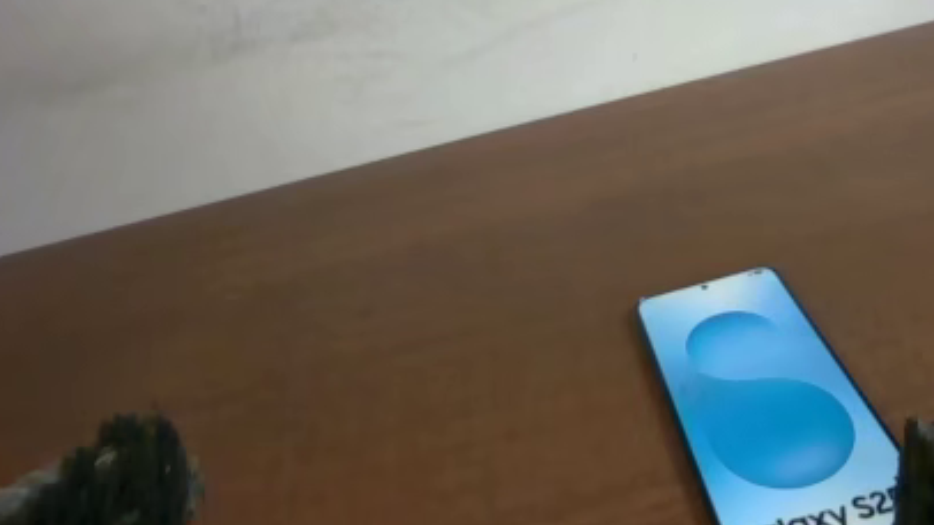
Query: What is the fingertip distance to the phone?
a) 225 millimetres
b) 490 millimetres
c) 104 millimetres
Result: a
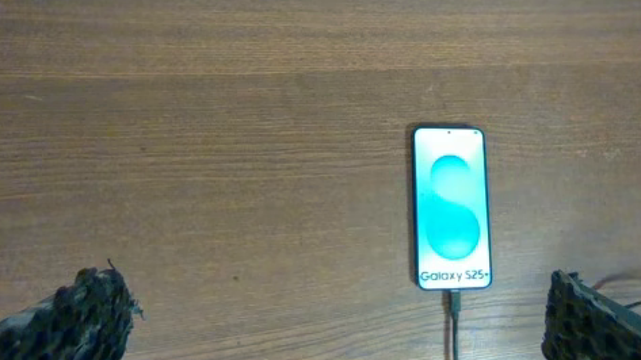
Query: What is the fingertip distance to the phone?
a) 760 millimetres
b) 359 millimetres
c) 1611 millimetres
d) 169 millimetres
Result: b
